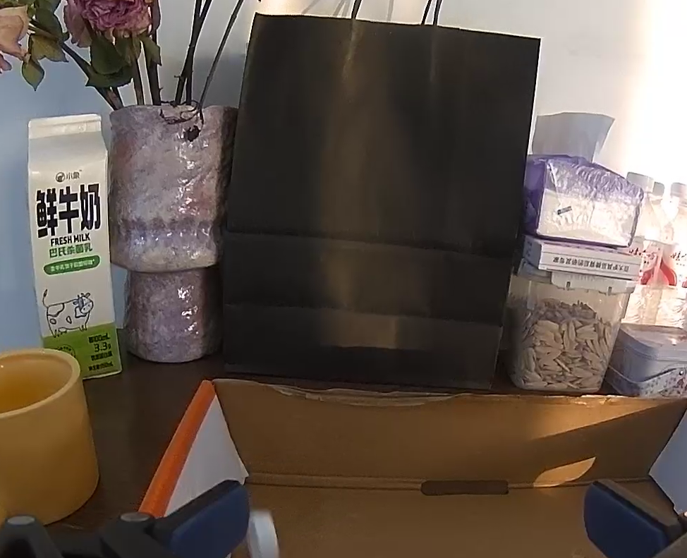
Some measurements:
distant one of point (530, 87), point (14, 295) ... point (14, 295)
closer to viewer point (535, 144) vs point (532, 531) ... point (532, 531)
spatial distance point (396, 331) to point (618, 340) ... 23.5 centimetres
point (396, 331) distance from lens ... 47.2 centimetres
